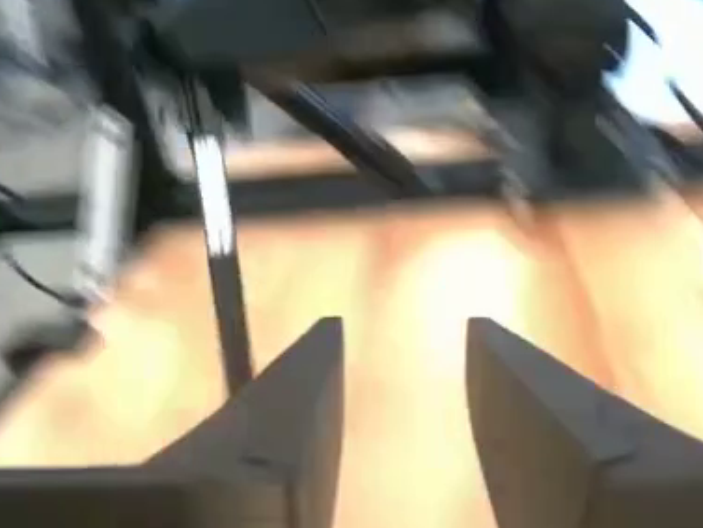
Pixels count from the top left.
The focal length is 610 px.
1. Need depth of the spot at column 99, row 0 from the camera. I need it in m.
About 0.440 metres.
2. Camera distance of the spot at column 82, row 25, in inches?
Maybe 17.6 inches.
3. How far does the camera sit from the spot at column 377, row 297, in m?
Approximately 0.395 metres.
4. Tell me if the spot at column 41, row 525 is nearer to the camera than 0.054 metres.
Yes
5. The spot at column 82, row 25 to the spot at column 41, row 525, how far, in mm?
Roughly 492 millimetres in a straight line.
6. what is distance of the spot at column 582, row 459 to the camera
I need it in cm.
6.5 centimetres, roughly.
